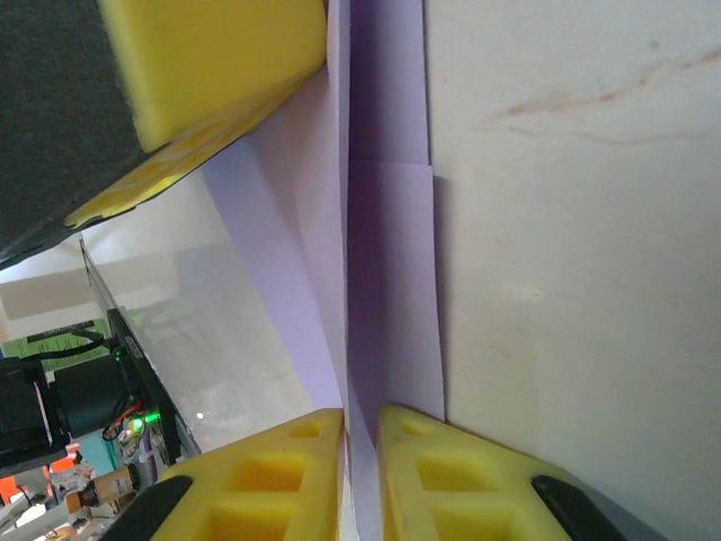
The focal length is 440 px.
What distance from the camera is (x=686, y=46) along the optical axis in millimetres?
42

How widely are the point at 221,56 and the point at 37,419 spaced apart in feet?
1.268

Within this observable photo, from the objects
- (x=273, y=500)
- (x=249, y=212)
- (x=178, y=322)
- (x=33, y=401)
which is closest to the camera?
(x=273, y=500)

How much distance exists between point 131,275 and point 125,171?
1.005 feet

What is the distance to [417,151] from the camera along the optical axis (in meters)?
0.073

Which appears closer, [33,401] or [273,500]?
[273,500]

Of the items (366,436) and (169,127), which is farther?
(366,436)

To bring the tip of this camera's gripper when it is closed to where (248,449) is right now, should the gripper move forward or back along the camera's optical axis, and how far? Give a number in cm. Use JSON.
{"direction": "back", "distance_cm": 2.1}

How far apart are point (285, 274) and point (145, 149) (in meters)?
0.061

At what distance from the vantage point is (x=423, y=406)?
3.44 inches

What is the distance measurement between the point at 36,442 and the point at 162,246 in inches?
8.99

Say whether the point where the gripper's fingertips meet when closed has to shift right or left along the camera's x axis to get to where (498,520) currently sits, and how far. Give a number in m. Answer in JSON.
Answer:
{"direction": "right", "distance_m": 0.018}

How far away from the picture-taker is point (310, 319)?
117 mm

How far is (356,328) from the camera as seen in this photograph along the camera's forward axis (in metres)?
0.098

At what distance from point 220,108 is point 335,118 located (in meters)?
0.021

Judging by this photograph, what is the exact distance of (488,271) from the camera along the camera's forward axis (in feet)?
0.223

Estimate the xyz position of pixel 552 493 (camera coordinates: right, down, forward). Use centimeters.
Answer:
(2.7, 3.1, 6.0)

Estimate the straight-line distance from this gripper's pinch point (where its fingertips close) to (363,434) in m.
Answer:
0.012

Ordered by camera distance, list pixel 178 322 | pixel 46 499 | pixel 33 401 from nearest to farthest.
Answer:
1. pixel 178 322
2. pixel 33 401
3. pixel 46 499

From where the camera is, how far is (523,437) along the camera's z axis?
0.070 m

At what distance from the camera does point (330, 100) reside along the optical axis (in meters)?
0.082

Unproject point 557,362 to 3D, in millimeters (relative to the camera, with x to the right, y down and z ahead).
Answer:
(28, 13, 62)

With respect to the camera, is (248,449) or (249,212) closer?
(248,449)

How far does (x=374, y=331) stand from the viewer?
9.3 cm

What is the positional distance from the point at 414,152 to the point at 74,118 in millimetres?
51

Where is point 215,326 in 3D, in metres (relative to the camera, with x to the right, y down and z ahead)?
(-0.062, 0.024, 0.192)

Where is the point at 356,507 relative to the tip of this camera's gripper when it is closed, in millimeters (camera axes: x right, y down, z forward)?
(-2, 29, 22)
